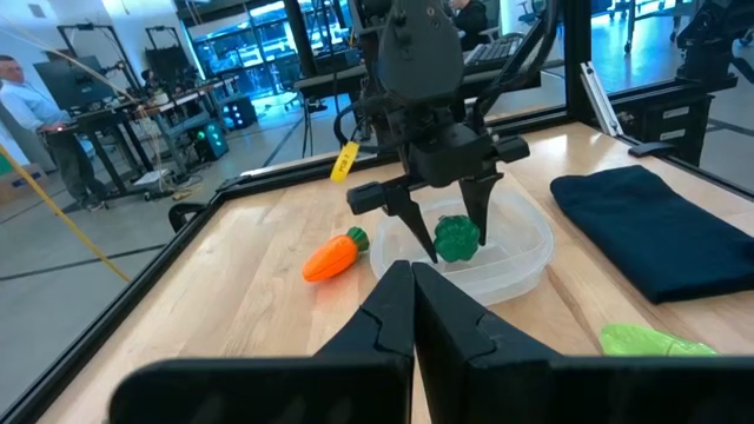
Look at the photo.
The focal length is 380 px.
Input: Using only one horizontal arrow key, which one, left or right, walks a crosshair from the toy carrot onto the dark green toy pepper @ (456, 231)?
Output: Right.
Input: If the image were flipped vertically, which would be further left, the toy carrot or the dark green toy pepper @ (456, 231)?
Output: The toy carrot.
